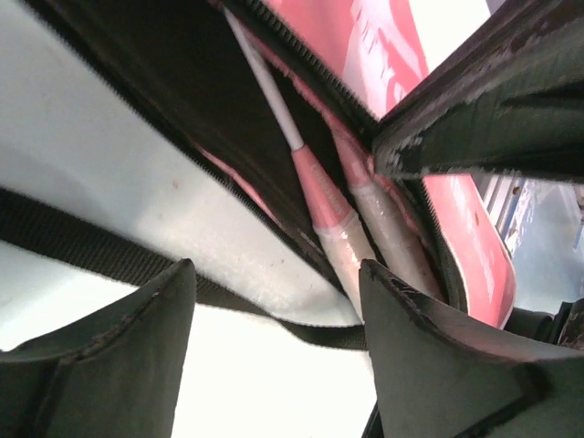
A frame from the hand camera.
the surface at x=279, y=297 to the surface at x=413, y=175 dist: 5.0 inches
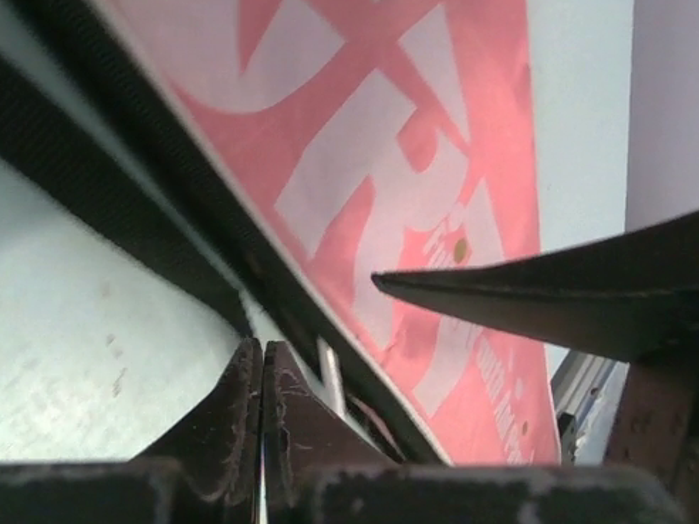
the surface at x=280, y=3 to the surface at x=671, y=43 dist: 18.8 inches
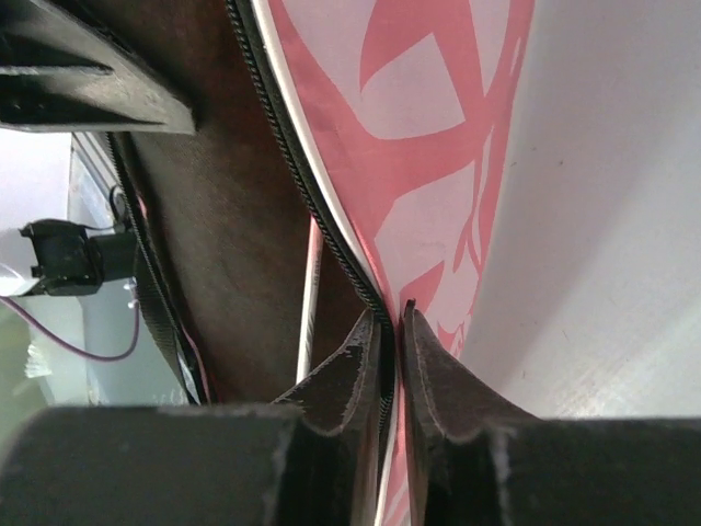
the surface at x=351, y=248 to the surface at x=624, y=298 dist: 7.6 inches
